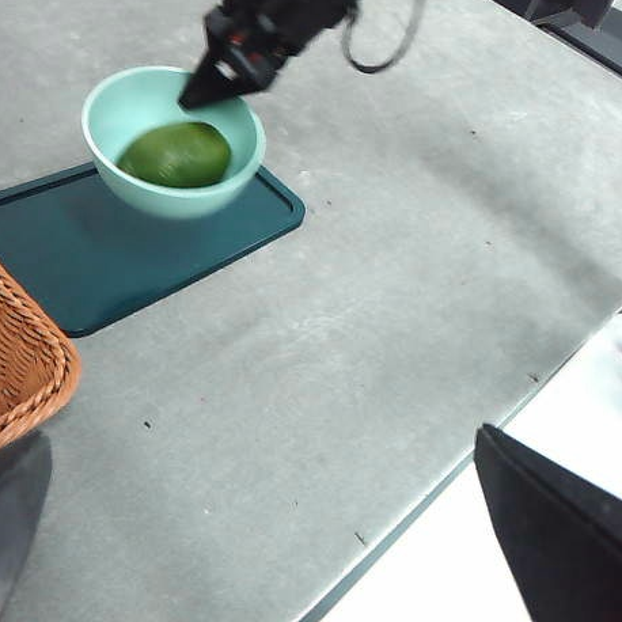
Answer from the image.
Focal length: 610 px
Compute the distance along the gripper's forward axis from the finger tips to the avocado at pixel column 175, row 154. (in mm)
404 millimeters forward.

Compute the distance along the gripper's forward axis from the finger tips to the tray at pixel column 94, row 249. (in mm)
384 millimeters forward.

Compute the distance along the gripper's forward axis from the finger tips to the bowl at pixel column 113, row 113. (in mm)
410 millimeters forward.

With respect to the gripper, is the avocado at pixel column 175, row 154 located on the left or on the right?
Left, I think.

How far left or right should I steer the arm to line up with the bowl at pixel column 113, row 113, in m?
Just about 0.123 meters to the left.

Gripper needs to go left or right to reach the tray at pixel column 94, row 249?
That's left.

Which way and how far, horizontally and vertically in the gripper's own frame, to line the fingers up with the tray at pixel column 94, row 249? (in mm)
You'd move 142 millimeters to the left and 70 millimeters down.

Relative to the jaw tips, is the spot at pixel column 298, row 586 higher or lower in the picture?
The spot at pixel column 298, row 586 is lower in the picture.

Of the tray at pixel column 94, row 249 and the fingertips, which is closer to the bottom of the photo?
The fingertips are nearer the bottom of the photo than the tray at pixel column 94, row 249.

